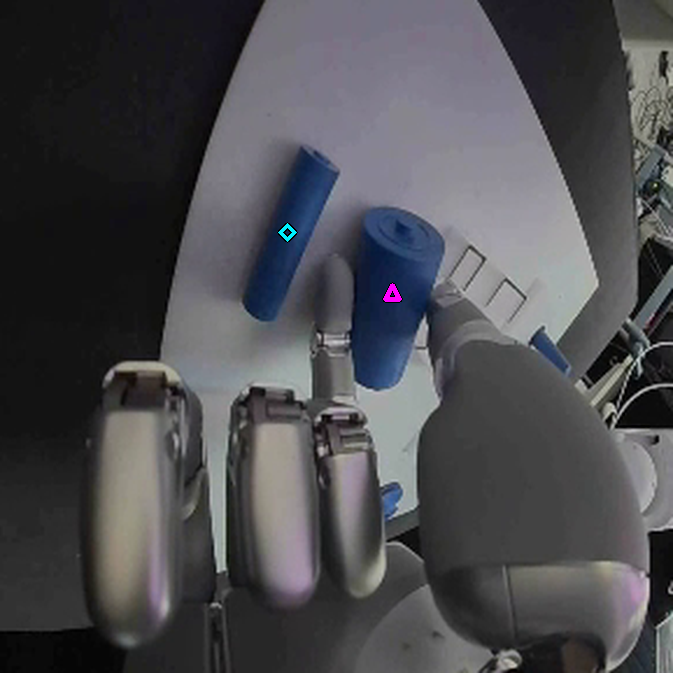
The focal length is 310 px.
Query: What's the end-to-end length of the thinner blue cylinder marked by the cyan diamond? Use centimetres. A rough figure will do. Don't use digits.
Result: five centimetres
